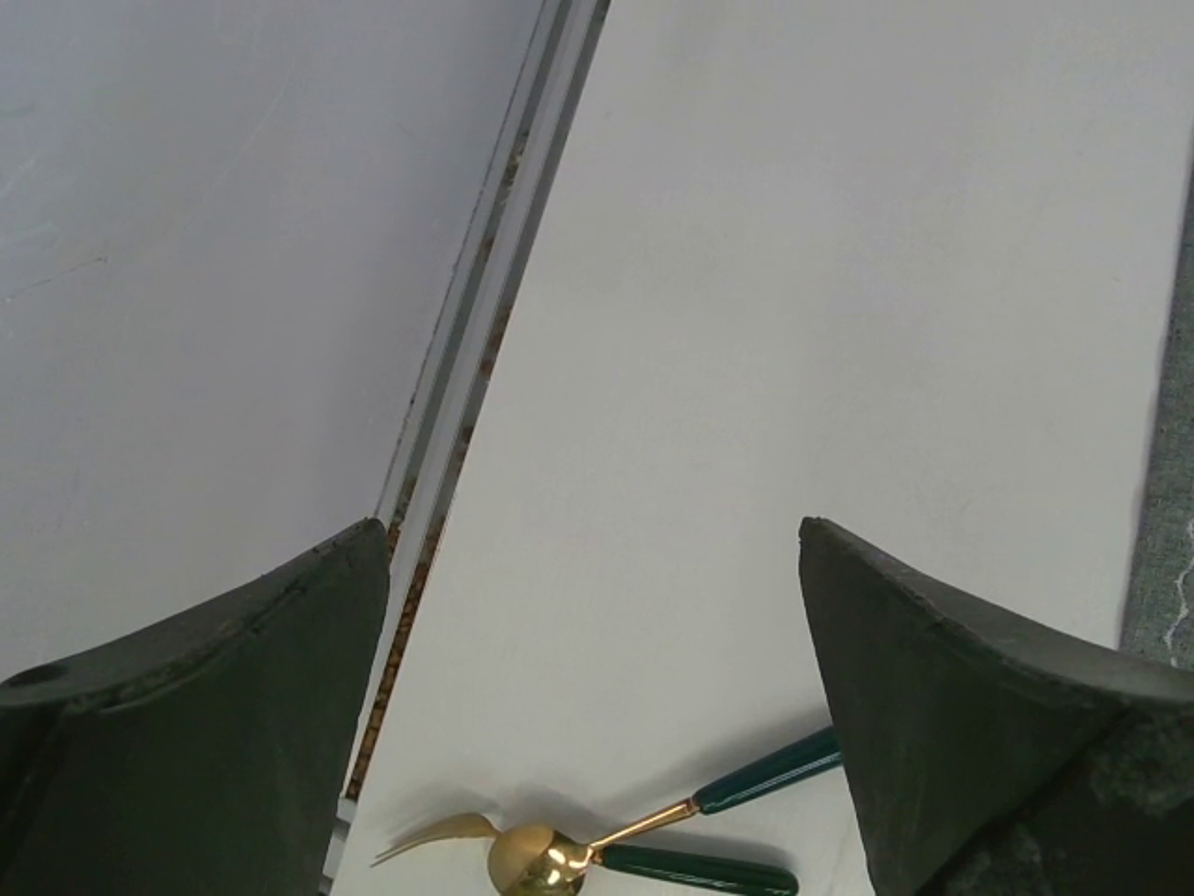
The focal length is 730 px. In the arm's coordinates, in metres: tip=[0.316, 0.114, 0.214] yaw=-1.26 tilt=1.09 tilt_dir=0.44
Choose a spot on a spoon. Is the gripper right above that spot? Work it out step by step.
Spoon: at (536, 859)
Going straight down, the gripper lands at: (704, 570)
Gap right in the image ≈ -0.078 m
Gap up in the image ≈ -0.128 m
Image right, in the arm's axes = (cos(yaw), sin(yaw)) = (cos(-1.26), sin(-1.26)) = (0.306, -0.952)
Image up, in the arm's axes = (-sin(yaw), cos(yaw)) = (0.952, 0.306)
Move = gap right * image right + gap up * image up = -0.078 * (0.306, -0.952) + (-0.128) * (0.952, 0.306) = (-0.146, 0.035) m
Target = tip + move = (0.316, 0.114) + (-0.146, 0.035) = (0.170, 0.149) m
Length of the move = sqrt((-0.146)^2 + 0.035^2) = 0.150 m
Lined up (within 0.02 m)? 0.150 >= 0.02, so no
